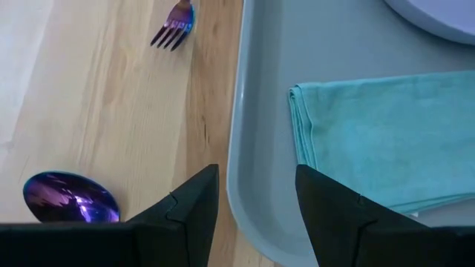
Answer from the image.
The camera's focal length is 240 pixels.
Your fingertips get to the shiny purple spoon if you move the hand 13.0 centimetres to the left, 4.0 centimetres down and 4.2 centimetres forward.
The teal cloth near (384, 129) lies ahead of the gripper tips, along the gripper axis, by 10.7 centimetres.
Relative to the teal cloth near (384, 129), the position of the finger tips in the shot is lower.
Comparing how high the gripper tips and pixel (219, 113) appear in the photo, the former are lower.
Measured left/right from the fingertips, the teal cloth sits 12.0 centimetres to the right.
